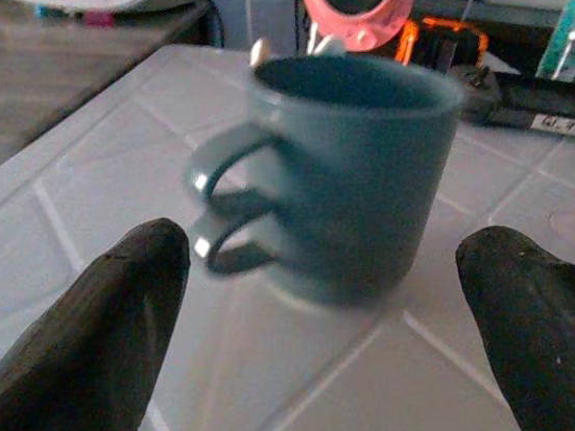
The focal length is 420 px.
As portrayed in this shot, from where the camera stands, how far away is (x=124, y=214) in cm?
22.2

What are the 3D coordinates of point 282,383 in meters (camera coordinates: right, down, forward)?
(-0.002, 0.059, 0.147)

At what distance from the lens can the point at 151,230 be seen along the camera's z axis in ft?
0.29

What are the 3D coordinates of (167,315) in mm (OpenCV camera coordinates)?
(-25, 20, 86)

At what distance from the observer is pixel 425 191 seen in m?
0.15

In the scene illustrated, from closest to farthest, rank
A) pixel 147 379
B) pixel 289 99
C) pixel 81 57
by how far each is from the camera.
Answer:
pixel 147 379 < pixel 289 99 < pixel 81 57

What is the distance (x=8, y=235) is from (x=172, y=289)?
0.518 feet

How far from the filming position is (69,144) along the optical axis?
29.0 centimetres

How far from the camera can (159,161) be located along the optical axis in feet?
0.91

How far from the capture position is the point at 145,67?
1.509 ft

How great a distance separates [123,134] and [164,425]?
0.769 ft

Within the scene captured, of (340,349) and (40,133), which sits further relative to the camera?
(40,133)

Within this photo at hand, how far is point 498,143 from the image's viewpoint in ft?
1.15

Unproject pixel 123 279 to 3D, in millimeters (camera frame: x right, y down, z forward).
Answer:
(-27, 11, 70)

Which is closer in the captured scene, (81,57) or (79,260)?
(79,260)

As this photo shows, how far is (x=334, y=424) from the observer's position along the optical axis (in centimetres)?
13.6

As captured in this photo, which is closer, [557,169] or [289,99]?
[289,99]

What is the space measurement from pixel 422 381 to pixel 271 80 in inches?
4.93

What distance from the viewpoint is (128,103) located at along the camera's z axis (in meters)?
0.36

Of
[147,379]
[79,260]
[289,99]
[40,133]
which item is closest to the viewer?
[147,379]

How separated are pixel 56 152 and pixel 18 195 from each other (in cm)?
5.6

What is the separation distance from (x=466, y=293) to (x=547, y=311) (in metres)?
0.03

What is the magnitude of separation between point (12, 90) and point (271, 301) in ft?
1.10
